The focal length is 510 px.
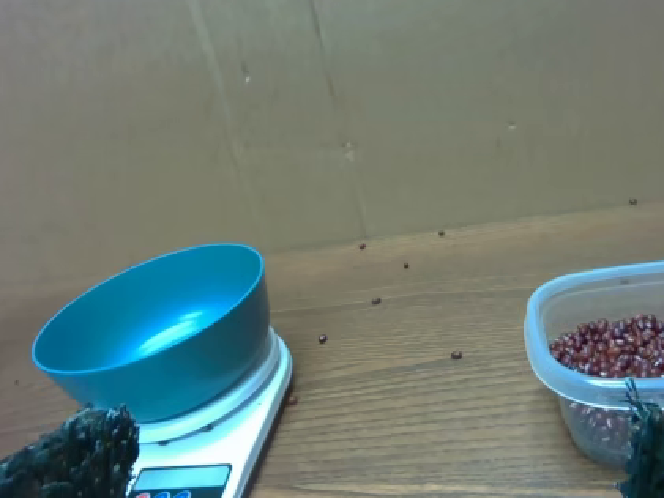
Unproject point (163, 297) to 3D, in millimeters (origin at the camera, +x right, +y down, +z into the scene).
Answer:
(-146, 42, 468)

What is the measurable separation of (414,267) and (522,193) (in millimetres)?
161

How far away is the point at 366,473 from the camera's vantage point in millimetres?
321

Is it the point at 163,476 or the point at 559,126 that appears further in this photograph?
the point at 559,126

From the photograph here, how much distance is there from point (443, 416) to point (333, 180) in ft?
1.19

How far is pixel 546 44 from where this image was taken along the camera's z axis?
508 millimetres

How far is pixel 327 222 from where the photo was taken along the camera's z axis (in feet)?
2.18

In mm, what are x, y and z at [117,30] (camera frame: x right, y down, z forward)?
(-247, -254, 624)

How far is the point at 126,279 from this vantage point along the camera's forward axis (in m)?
0.46

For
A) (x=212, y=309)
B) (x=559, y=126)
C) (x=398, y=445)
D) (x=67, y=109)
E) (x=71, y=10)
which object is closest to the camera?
(x=398, y=445)

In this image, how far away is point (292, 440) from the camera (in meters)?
0.37

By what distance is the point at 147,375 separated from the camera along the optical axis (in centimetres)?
32.5

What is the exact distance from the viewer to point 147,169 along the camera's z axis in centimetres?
69.6

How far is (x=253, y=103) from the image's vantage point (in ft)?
2.03

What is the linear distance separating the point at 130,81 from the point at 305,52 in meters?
0.23

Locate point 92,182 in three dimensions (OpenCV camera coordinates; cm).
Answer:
(-32.0, -9.0, 72.7)

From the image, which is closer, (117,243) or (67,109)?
(67,109)

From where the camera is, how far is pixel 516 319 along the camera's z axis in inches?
16.54

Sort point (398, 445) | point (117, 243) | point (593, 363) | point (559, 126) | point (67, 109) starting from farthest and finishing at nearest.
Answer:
1. point (117, 243)
2. point (67, 109)
3. point (559, 126)
4. point (398, 445)
5. point (593, 363)

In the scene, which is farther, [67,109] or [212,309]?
[67,109]

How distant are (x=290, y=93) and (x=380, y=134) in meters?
0.11

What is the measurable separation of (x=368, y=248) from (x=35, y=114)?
46.6 centimetres

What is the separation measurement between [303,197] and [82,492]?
58.2 cm
